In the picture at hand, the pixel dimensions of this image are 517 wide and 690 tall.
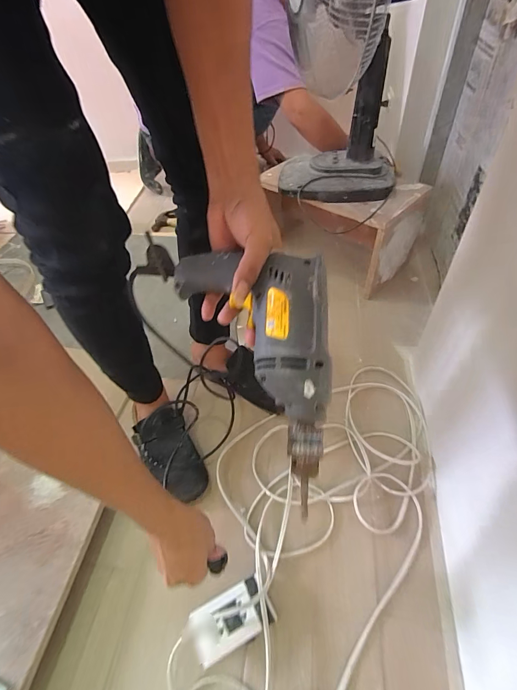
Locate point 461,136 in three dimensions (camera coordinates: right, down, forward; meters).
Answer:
(0.556, -0.573, 0.936)

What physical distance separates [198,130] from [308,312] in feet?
0.746

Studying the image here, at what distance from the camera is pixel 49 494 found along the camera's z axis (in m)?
0.640

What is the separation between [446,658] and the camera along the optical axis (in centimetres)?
49.0

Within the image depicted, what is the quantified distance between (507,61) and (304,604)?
1.123m

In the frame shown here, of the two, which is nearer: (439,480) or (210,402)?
(439,480)

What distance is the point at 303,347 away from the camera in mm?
305

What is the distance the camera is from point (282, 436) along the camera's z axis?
74.6 cm

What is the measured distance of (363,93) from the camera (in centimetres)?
82.4

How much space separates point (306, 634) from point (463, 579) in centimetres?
25.1

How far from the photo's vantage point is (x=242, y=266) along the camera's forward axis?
0.333 metres

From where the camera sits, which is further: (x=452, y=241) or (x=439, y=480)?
(x=452, y=241)

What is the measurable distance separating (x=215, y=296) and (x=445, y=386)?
0.450m

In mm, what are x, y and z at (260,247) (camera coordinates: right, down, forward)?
(2, -97, 340)

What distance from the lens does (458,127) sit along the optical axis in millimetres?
948

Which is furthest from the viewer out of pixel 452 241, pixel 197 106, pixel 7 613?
pixel 452 241

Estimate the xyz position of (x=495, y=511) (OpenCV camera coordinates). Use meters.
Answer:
(0.300, 0.211, 0.432)

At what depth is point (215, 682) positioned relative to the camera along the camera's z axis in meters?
0.491

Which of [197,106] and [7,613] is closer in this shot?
[197,106]

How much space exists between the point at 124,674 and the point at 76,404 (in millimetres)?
498

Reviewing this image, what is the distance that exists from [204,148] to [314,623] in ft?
2.250

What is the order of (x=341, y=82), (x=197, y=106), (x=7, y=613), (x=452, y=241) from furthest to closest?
1. (x=452, y=241)
2. (x=341, y=82)
3. (x=7, y=613)
4. (x=197, y=106)

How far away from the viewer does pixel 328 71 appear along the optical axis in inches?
32.66
